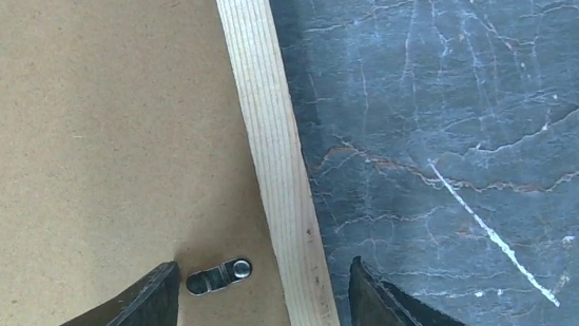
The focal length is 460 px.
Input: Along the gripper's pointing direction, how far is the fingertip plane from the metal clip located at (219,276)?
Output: 0.5 cm
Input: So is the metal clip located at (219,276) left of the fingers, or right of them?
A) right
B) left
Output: B) left
